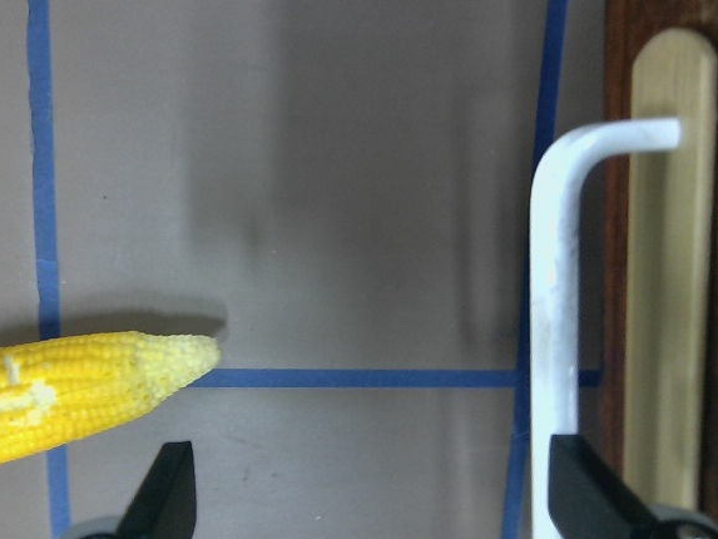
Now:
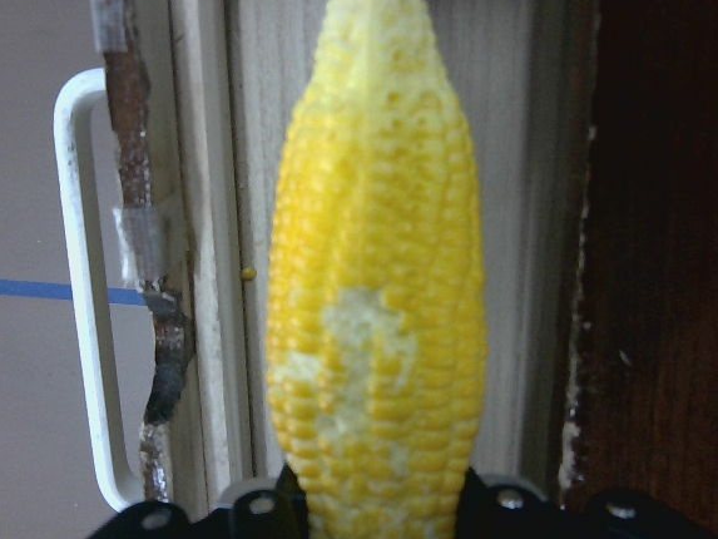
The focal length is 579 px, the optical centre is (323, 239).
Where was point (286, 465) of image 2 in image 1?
on the gripper
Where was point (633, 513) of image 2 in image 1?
on the gripper
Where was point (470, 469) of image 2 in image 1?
on the gripper
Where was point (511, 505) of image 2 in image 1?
on the gripper
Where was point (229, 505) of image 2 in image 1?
on the gripper
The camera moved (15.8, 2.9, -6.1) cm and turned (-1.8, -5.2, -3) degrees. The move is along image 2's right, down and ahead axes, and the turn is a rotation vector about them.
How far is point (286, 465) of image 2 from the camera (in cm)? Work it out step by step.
Match in image 1: it moves with the camera, so can't triangulate
Depth by eye ≈ 13.0 cm
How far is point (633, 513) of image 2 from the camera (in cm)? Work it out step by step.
Match in image 1: it moves with the camera, so can't triangulate
Depth by eye ≈ 10.4 cm
